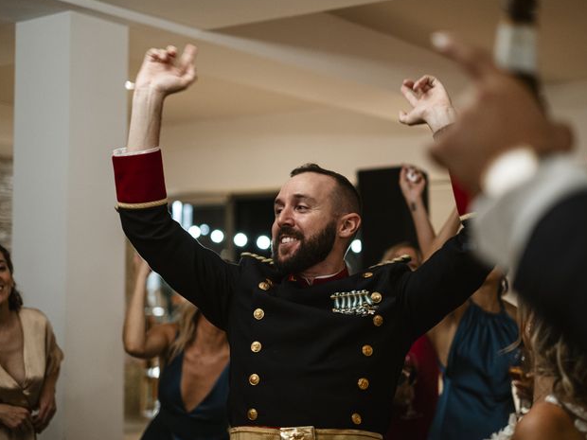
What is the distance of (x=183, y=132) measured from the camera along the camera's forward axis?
8801 mm

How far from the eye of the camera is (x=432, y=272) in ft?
6.74

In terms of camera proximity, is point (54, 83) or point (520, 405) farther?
point (54, 83)

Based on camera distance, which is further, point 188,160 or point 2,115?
point 188,160

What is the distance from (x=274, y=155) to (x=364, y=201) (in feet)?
5.23

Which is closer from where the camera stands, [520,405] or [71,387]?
[520,405]

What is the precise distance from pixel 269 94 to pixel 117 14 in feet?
10.9

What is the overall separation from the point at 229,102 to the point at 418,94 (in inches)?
230

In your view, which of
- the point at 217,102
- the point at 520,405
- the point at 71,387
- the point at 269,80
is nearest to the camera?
the point at 520,405

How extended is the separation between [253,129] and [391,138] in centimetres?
137

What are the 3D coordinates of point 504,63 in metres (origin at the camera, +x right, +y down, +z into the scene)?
(0.22, -0.16, 0.91)

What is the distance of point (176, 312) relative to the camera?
9.39m

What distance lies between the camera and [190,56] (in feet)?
6.36

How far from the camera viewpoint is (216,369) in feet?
12.7

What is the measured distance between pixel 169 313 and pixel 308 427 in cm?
773

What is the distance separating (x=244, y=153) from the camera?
27.9ft

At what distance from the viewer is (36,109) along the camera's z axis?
4.05 m

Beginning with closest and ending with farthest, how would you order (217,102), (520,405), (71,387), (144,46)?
(520,405) < (71,387) < (144,46) < (217,102)

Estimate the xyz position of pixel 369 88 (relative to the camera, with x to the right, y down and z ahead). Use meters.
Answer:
(0.50, -0.87, 5.87)

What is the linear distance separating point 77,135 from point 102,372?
1.06 m

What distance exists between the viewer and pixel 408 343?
7.26ft

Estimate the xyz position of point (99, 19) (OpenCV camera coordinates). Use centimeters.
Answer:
(-91, -94, 416)

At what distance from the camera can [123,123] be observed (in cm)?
414
